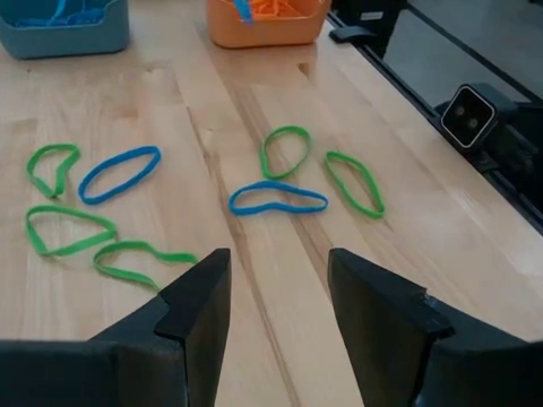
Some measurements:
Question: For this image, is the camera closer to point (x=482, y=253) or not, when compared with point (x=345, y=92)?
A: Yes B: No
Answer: A

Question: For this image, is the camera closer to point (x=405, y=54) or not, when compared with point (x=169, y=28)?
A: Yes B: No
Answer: B

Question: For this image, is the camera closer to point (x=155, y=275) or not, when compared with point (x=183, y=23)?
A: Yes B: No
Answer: A

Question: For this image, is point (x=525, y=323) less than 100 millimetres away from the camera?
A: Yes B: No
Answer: B

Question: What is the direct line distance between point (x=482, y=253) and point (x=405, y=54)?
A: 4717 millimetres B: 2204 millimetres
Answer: B

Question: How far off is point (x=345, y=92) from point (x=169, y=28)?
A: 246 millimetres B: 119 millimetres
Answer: A

